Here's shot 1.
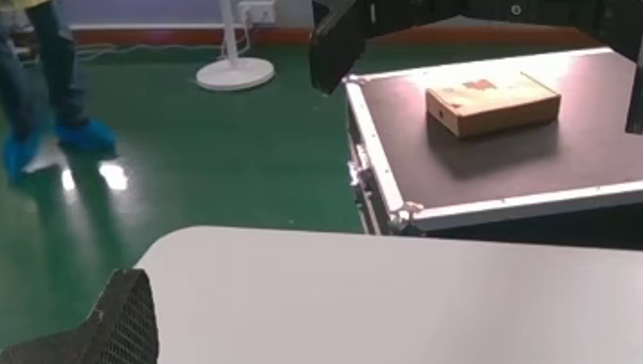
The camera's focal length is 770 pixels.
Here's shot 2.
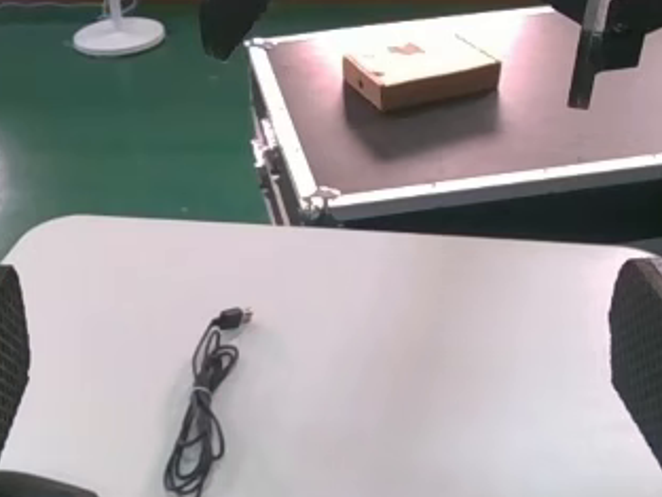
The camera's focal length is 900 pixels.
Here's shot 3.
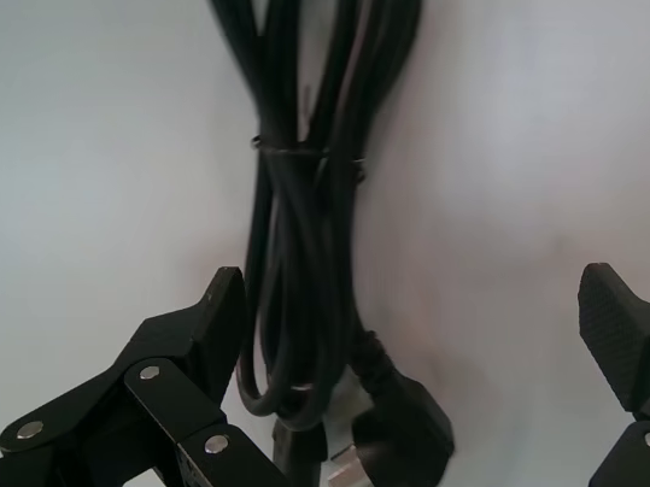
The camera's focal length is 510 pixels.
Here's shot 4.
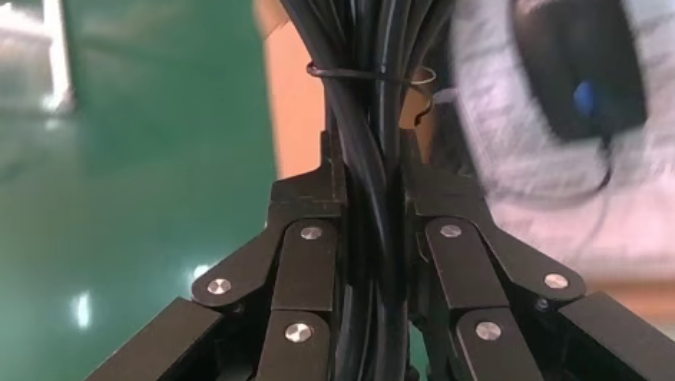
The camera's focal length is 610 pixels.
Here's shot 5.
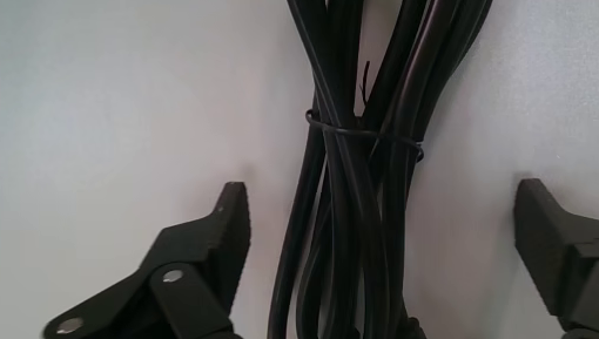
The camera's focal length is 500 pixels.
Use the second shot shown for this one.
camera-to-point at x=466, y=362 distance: 54.7 cm
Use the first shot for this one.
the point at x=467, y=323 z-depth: 54.9 cm
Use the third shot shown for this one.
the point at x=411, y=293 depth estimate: 18.4 cm
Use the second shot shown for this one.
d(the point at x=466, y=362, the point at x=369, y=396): 6.4 cm
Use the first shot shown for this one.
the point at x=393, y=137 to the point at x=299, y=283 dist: 123.2 cm
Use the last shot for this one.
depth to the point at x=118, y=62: 17.1 cm
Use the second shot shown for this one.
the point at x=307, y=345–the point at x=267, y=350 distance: 2.5 cm
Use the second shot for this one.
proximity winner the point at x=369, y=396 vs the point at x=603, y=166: the point at x=369, y=396
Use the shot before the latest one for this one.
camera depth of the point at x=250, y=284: 10.7 cm
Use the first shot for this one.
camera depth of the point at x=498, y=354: 52.3 cm
